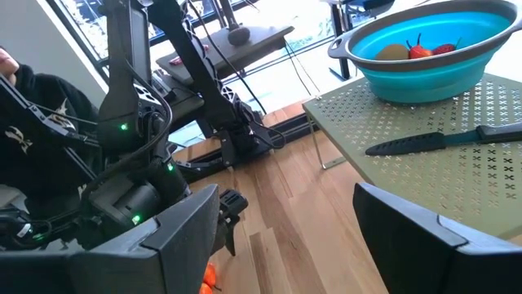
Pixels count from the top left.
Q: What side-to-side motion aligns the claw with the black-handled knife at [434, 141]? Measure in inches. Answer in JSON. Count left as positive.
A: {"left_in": -6.8}
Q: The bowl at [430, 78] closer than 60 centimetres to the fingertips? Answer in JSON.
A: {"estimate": true}
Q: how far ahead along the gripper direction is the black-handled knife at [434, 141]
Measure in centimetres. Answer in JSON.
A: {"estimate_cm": 17.3}
